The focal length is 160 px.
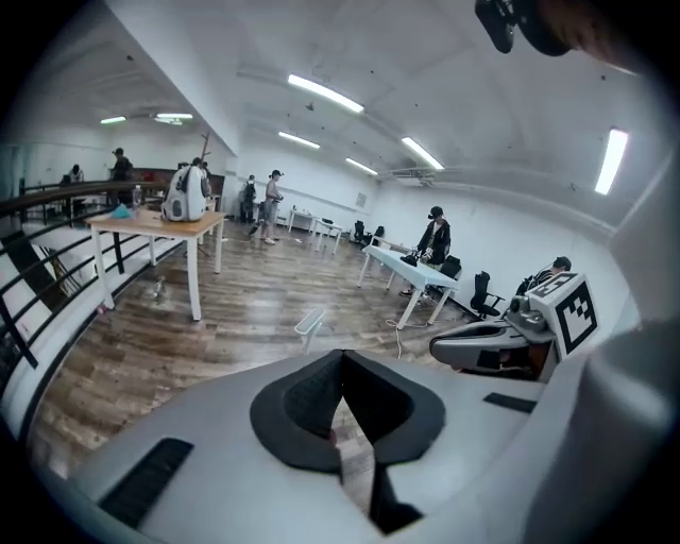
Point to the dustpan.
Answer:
[308,321]

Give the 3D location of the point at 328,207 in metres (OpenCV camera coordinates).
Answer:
(-0.592, -2.665, 6.564)

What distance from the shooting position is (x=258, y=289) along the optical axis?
5.898ft

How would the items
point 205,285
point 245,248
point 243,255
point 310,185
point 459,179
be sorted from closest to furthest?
point 205,285, point 243,255, point 245,248, point 459,179, point 310,185

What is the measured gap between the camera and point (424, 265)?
239.5 cm

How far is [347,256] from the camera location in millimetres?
4801

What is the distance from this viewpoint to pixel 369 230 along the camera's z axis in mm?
7453

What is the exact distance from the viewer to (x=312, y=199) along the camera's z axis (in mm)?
6153

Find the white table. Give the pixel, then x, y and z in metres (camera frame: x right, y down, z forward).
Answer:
(409, 270), at (0.807, 0.003, 1.858)

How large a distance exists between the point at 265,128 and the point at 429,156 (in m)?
5.053

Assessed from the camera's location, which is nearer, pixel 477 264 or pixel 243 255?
pixel 243 255

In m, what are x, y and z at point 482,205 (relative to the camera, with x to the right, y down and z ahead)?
(3.519, -1.626, 3.119)

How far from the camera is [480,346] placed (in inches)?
4.84

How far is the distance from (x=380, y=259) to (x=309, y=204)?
4.993 m

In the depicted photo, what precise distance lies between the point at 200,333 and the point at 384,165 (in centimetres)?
691.1

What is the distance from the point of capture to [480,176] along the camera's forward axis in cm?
286.3

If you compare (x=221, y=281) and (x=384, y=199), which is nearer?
(x=221, y=281)

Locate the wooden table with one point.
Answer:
[159,222]

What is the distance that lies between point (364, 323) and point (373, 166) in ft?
19.885

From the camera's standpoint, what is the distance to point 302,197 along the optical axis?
596.0 cm
